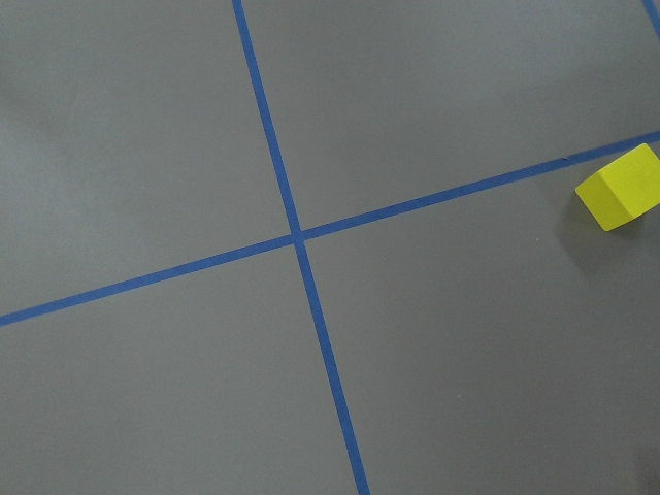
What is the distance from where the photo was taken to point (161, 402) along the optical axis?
17.67 inches

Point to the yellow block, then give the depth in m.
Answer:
(620, 187), 0.397 m

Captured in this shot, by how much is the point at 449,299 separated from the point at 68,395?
37.3 centimetres

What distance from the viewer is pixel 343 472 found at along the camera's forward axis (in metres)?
0.425

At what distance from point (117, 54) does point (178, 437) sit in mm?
403

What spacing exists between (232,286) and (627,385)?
0.367 meters

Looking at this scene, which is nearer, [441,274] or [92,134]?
[441,274]

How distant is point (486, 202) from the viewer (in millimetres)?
455

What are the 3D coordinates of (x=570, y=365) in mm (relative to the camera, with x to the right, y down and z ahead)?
(214, 103, 424)

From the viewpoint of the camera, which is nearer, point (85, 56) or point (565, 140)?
point (565, 140)

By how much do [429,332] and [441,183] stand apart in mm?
143

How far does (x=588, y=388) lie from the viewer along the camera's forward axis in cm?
42.0

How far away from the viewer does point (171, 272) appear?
1.540 ft

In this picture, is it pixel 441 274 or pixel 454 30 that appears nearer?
pixel 441 274

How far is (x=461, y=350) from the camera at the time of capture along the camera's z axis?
0.435 meters

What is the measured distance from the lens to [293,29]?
50.4 centimetres

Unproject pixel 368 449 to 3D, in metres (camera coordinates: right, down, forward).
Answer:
(0.034, 0.178, 0.427)

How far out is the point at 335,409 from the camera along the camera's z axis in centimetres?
43.5
